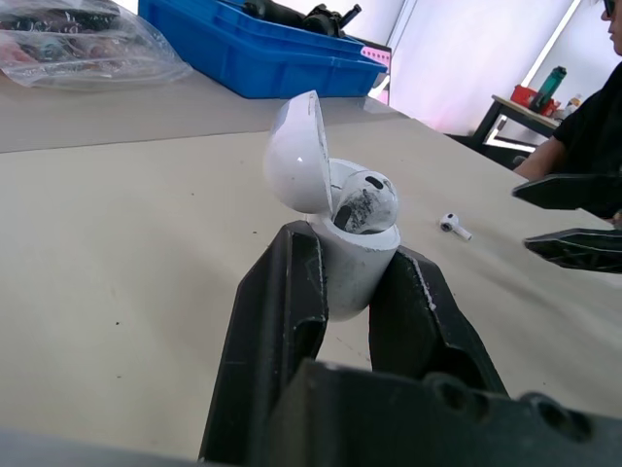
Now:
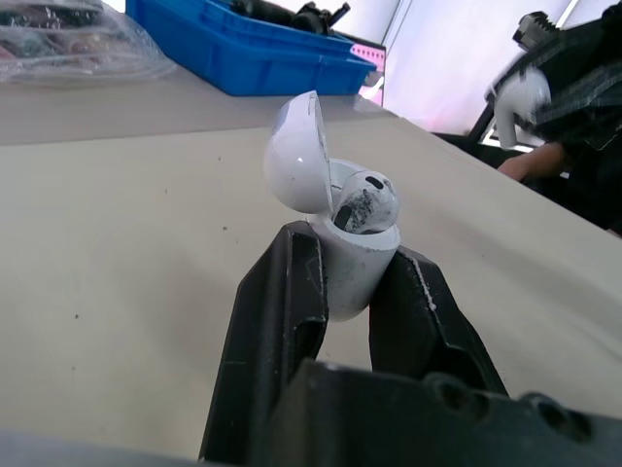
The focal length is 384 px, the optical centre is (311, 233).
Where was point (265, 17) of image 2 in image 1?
[277, 19]
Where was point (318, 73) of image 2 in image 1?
[331, 75]
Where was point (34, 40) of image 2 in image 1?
[55, 44]
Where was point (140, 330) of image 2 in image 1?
[179, 334]
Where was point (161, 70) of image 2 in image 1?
[178, 73]
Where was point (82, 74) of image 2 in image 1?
[101, 78]
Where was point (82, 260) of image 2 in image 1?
[115, 264]
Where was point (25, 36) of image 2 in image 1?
[46, 41]
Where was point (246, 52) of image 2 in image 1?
[261, 54]
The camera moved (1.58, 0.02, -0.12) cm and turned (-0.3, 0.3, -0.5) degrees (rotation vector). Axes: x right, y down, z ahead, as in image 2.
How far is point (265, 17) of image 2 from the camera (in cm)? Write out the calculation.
Match in image 1: (277, 19)
Lens distortion: small
Corrected for the turn = (277, 19) rotated by (0.3, -0.3, 0.5) degrees = (277, 16)
Shift in x = 277 − 265 = 12 px
Pixels from centre = 277 − 311 = -34 px
Depth = (focal length × move right − pixels from centre × move ahead) ÷ shift = (384 × 1.58 − (-34) × (-0.12)) ÷ 12 = (606.72 − 4.08) ÷ 12 = 602.64 ÷ 12 = 50.2 cm
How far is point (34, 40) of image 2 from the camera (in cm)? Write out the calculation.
Match in image 1: (55, 44)
Lens distortion: small
Corrected for the turn = (55, 44) rotated by (0.3, -0.3, 0.5) degrees = (53, 39)
Shift in x = 53 − 34 = 19 px
Pixels from centre = 53 − 311 = -258 px
Depth = (focal length × move right − pixels from centre × move ahead) ÷ shift = (384 × 1.58 − (-258) × (-0.12)) ÷ 19 = (606.72 − 30.96) ÷ 19 = 575.76 ÷ 19 = 30.3 cm
